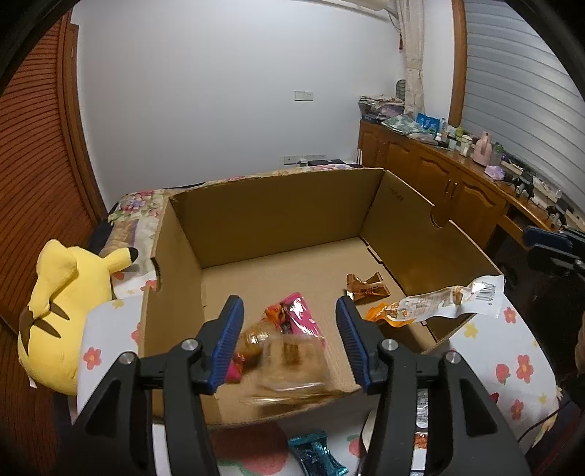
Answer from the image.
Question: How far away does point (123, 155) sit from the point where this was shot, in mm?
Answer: 1427 mm.

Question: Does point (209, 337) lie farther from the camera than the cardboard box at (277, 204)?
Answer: No.

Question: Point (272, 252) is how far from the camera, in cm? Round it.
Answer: 34 cm.

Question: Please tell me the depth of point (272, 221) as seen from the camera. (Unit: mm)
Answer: 304 mm.

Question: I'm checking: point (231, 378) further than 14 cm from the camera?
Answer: Yes.

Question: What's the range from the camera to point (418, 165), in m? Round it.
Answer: 1.38 m.

